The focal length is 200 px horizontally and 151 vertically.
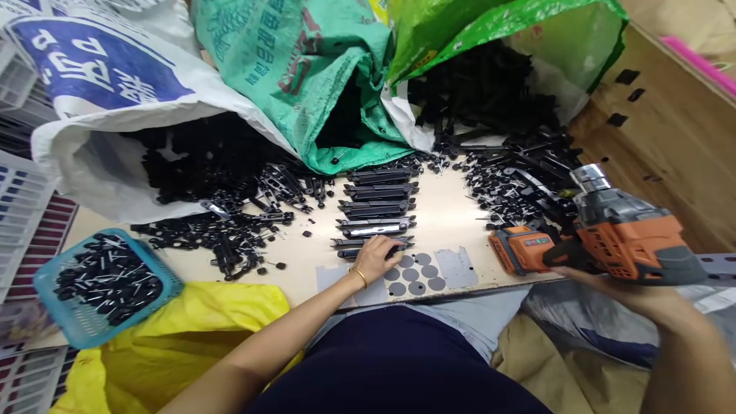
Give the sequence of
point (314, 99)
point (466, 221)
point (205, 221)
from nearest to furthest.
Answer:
point (314, 99) → point (466, 221) → point (205, 221)

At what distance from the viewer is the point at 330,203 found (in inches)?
19.01

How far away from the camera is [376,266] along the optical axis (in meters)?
0.34

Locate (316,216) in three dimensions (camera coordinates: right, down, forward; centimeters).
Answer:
(-11.7, 3.0, 47.1)

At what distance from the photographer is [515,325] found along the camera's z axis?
712 millimetres

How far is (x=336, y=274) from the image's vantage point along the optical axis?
409 mm

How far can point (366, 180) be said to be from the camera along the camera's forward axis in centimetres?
46.4

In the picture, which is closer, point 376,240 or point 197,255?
point 376,240

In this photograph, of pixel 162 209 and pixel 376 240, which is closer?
pixel 376 240

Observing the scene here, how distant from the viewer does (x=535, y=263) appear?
0.31 m

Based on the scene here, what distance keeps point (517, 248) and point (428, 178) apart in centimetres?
26.4

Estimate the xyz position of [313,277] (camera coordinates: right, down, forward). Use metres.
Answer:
(-0.112, 0.192, 0.411)

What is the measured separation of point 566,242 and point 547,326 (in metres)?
0.90

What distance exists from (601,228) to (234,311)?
0.56m

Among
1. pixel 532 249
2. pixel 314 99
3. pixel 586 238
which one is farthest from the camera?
pixel 314 99

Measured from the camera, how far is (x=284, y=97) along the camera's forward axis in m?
0.49

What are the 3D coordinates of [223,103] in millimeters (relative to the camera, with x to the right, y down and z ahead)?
(-242, -226, 378)

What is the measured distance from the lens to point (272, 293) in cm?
38.9

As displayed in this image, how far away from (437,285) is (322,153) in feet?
1.54

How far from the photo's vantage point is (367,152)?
503mm

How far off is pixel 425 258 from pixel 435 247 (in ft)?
0.13

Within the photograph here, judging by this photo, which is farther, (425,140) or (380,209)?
(425,140)

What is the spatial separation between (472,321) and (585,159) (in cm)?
51.5
